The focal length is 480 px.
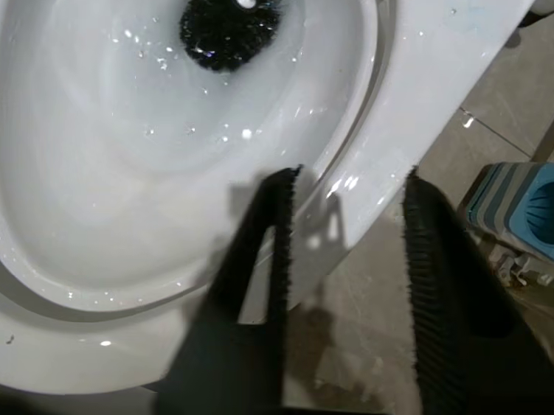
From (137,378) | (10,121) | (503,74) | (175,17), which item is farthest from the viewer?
(503,74)

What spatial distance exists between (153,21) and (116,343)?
29.4cm

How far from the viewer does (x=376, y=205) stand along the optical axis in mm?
320

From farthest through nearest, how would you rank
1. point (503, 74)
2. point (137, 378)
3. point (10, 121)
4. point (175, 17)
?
point (503, 74)
point (175, 17)
point (10, 121)
point (137, 378)

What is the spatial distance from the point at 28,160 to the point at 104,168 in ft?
0.208

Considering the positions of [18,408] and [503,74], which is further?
[503,74]

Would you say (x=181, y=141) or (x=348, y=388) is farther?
(x=348, y=388)

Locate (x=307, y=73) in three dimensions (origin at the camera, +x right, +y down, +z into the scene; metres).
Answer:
(0.029, -0.124, 0.439)

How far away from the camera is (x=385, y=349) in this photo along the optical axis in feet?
2.564

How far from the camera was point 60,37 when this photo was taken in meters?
0.409

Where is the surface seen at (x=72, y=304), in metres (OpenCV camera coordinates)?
(-0.155, 0.073, 0.368)

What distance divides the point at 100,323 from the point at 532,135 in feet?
2.241

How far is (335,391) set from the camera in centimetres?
79.7

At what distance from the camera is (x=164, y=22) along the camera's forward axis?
454mm

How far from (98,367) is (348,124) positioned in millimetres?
254

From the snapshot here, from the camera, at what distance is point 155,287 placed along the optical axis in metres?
0.391

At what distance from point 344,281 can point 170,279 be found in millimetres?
422

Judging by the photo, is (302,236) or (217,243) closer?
(302,236)

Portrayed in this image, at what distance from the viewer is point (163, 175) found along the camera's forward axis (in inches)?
17.95

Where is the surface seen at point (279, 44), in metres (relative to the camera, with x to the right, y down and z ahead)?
(0.002, -0.159, 0.464)

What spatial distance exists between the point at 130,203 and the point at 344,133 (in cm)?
20.3

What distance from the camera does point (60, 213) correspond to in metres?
0.409

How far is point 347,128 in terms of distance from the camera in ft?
1.255
